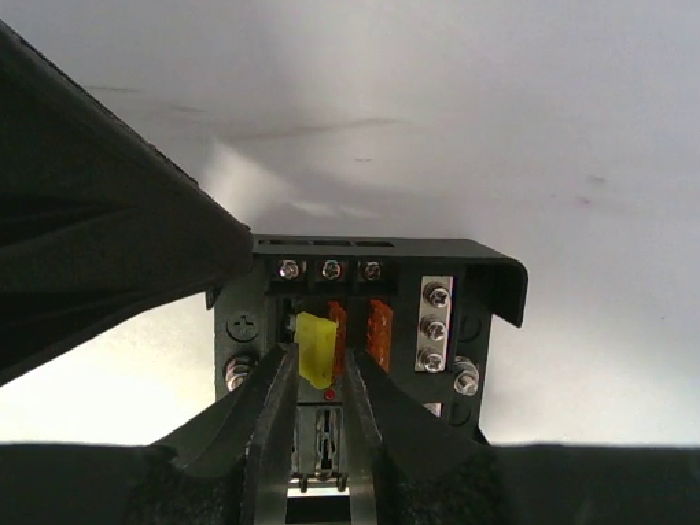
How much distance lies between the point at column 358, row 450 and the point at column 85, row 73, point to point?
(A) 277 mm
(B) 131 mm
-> B
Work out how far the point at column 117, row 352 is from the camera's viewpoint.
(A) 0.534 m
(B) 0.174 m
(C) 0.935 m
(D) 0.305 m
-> B
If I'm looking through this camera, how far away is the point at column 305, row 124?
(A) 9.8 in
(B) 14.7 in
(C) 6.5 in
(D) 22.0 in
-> C
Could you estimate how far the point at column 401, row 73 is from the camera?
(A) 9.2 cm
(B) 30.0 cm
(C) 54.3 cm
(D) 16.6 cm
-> D
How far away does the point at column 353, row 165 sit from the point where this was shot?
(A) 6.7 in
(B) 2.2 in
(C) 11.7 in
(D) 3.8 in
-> A
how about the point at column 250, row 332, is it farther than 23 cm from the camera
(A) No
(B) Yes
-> A
